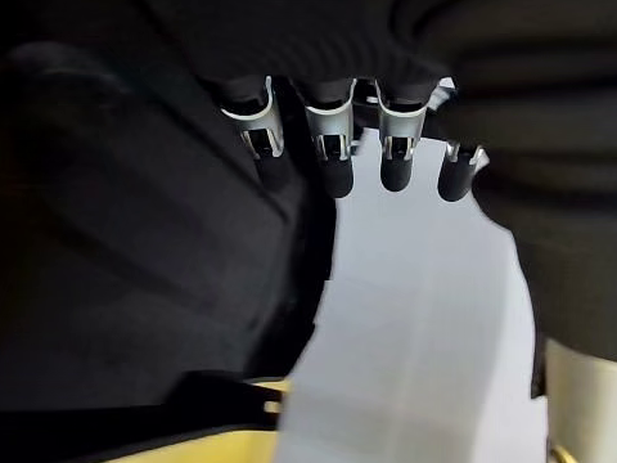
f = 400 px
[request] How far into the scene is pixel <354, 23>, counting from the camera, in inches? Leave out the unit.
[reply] 2.7
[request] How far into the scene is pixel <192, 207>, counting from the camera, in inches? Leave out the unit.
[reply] 7.0
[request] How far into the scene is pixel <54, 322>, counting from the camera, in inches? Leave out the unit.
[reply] 5.1
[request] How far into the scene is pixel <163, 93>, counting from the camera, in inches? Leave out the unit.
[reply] 6.6
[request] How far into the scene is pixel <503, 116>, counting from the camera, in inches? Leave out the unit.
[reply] 2.3
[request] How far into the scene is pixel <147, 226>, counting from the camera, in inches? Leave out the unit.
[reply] 6.3
